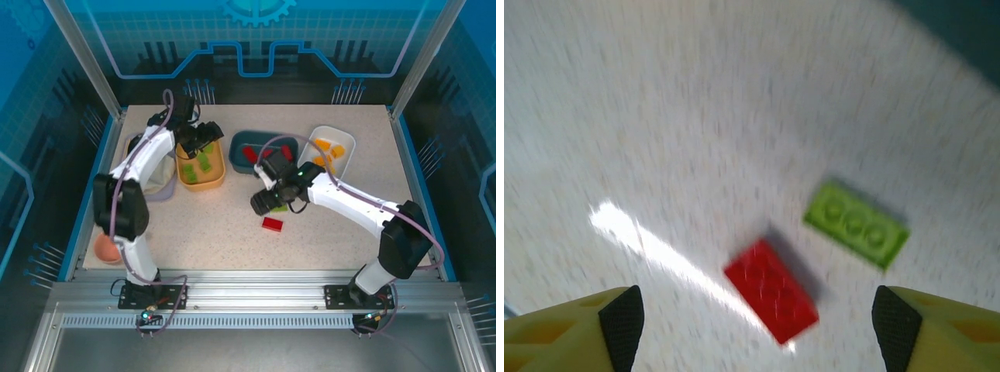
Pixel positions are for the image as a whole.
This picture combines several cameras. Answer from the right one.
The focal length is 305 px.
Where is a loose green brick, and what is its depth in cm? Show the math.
Position in the image: (856, 224)
Endpoints: (813, 196), (899, 250)
Size in pixels = √((899 − 813)² + (250 − 196)²) = 102 px
Actual size ≈ 6.4 cm
Distance = focal length × actual size / size in pixels = 305 × 6.4 / 102 = 19.1 cm
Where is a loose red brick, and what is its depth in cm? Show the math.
Position in the image: (771, 291)
Endpoints: (742, 252), (802, 330)
Size in pixels = √((802 − 742)² + (330 − 252)²) = 98 px
Actual size ≈ 6.3 cm
Distance = focal length × actual size / size in pixels = 305 × 6.3 / 98 = 19.6 cm
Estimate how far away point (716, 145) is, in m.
0.216
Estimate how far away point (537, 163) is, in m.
0.233
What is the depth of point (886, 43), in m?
0.199
